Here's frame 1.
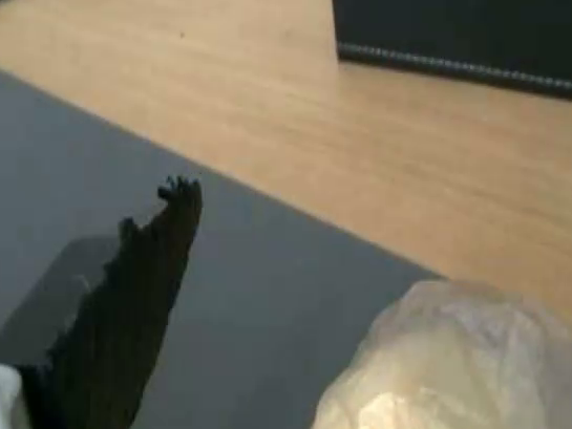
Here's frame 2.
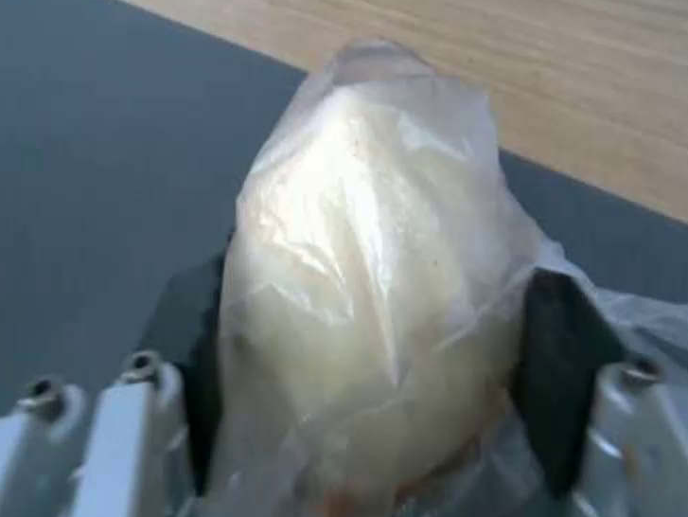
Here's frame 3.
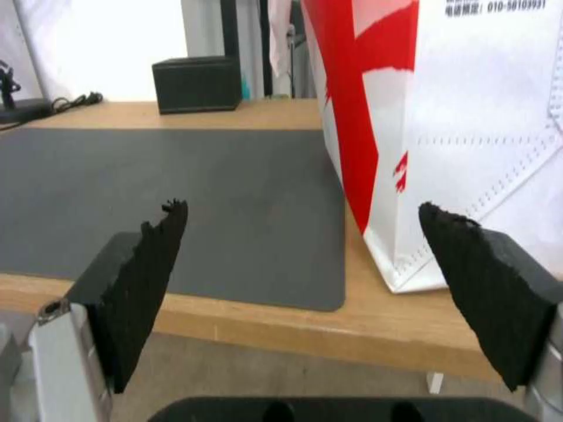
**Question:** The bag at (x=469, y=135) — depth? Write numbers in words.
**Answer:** Eight inches.

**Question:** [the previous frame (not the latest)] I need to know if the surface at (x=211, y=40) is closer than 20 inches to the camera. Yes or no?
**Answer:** Yes.

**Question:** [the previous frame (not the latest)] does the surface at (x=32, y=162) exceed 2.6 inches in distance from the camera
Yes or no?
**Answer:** Yes.

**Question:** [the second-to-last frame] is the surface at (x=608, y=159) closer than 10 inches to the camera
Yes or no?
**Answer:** Yes.

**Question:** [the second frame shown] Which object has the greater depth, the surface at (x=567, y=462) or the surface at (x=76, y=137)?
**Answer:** The surface at (x=76, y=137).

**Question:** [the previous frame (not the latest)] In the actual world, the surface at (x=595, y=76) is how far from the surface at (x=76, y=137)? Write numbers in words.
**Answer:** Eight inches.

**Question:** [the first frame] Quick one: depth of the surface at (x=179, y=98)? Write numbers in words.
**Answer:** Fourteen inches.

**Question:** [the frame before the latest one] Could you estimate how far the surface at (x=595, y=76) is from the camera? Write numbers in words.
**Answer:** Eight inches.

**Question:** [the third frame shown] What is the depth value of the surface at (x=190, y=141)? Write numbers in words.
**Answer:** Twenty-two inches.

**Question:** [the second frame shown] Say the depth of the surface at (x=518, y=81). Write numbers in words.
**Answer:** Seven inches.

